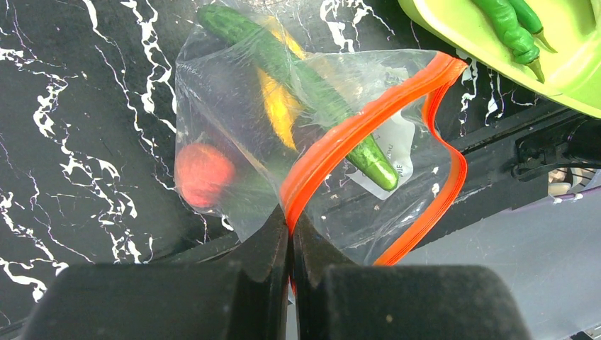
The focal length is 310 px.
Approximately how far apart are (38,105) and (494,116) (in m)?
0.543

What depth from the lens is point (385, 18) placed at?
34.1 centimetres

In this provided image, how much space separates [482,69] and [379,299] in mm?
446

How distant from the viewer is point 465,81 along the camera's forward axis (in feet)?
1.266

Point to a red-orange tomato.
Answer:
[204,173]

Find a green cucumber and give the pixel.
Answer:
[368, 161]

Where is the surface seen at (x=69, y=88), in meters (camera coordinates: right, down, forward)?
(-0.230, -0.086, 0.309)

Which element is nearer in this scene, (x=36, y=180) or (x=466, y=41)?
(x=466, y=41)

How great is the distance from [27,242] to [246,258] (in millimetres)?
412

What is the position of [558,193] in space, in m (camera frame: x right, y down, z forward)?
(0.421, 0.033, 0.482)

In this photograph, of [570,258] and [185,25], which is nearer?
[185,25]

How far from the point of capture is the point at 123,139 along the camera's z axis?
33.6cm

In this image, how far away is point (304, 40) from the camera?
33.4 centimetres

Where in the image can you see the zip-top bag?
(212, 92)

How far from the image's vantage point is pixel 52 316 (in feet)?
0.098

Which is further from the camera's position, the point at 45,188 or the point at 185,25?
the point at 45,188

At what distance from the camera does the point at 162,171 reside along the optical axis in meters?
0.356

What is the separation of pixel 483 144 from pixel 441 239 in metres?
0.154

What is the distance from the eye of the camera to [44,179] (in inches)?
13.19

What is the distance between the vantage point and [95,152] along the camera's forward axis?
0.335 meters
